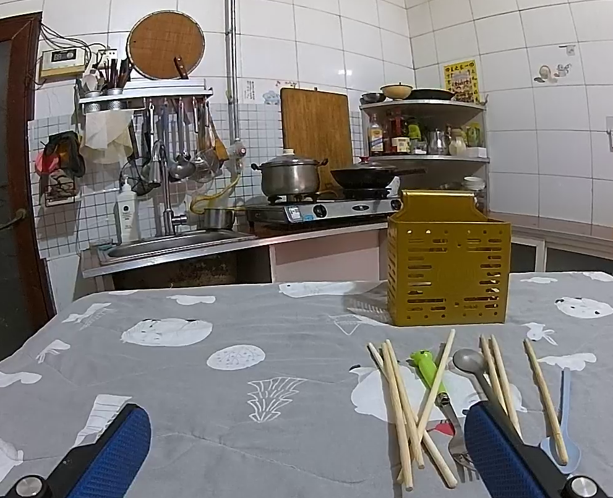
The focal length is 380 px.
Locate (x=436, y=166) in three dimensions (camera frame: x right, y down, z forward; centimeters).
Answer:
(80.2, -52.8, 225.7)

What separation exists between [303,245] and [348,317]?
0.922 meters

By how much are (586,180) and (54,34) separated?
259.5cm

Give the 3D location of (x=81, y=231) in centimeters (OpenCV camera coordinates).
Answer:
(-94.9, -10.3, 142.1)

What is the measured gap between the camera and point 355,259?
1561mm

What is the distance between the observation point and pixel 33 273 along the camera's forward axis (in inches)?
51.82

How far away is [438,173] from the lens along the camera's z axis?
227.3 cm

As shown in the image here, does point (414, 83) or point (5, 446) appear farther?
point (414, 83)

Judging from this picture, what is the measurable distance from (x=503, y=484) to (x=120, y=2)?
199.8 centimetres

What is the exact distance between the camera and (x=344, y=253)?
1520 mm

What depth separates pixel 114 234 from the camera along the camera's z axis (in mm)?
1503

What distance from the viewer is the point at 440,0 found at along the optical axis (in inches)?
81.40

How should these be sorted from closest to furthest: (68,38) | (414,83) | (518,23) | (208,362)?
(208,362) < (68,38) < (518,23) < (414,83)

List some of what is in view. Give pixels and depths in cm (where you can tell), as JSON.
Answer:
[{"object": "green-handled fork", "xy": [432, 373], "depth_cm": 31.7}, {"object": "yellow slotted utensil holder", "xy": [448, 271], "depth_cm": 43.9}, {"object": "metal spoon", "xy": [469, 364], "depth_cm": 32.7}, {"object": "light blue spoon", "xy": [562, 432], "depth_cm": 21.2}, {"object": "sink counter", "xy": [175, 244]}]

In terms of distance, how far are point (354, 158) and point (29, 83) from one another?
173.7cm

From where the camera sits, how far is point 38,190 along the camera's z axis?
50.90 inches

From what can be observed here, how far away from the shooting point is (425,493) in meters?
0.183
